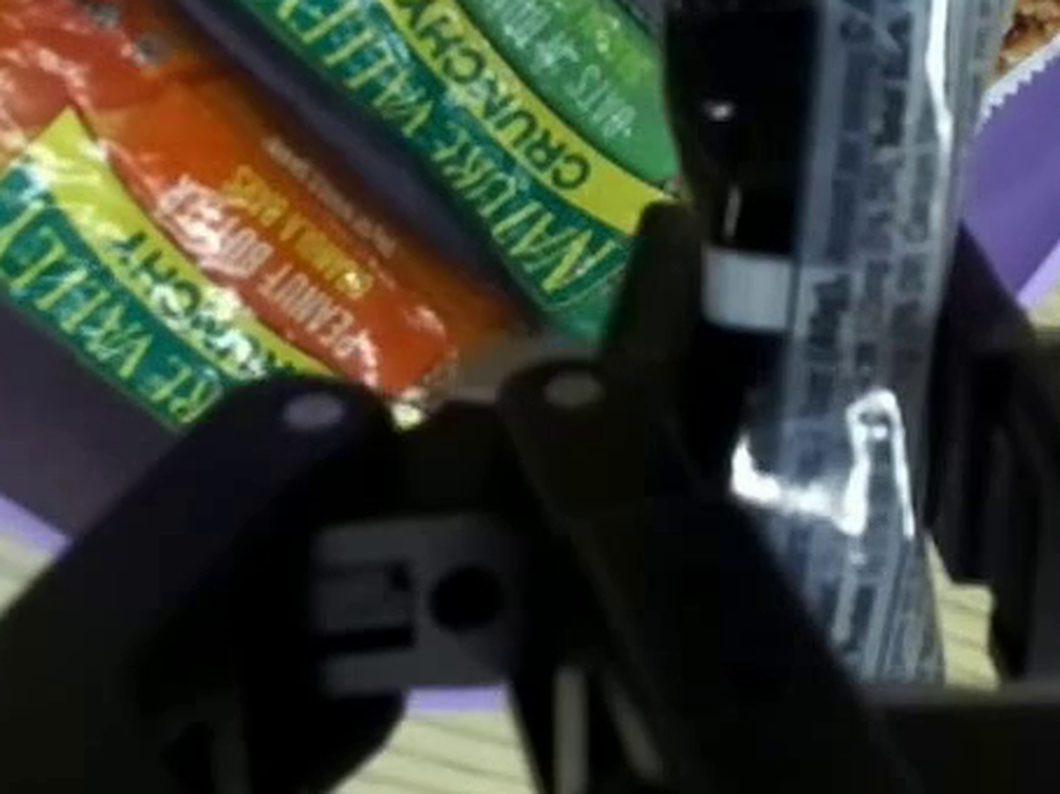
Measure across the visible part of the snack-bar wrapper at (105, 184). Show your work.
True size ≈ 3.9 cm
Endpoints: (0, 291), (224, 66)
Size in pixels = √((224 − 0)² + (291 − 66)²) = 317 px
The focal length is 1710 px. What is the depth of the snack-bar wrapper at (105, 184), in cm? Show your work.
Depth = focal length × true size / size in pixels = 1710 × 3.9 / 317 = 21.0 cm
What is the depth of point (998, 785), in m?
0.09
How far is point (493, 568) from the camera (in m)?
0.12
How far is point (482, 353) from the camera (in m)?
0.23
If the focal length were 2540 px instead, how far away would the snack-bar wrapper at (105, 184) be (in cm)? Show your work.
Depth = focal length × true size / size in pixels = 2540 × 3.9 / 317 = 31.2 cm
